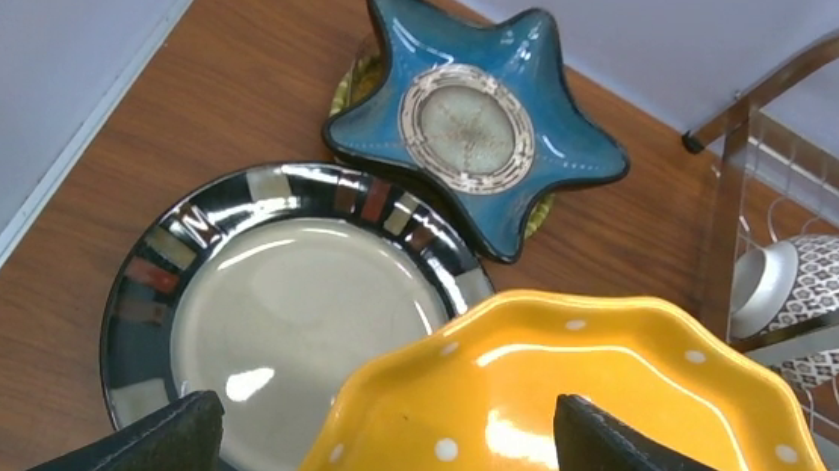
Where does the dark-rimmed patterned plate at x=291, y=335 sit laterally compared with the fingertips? left by 64 millimeters
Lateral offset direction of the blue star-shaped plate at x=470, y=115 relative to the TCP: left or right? right
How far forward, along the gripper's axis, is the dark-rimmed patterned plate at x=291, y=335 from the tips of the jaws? 133 millimeters
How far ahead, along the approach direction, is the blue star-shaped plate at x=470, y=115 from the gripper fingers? 310 millimeters
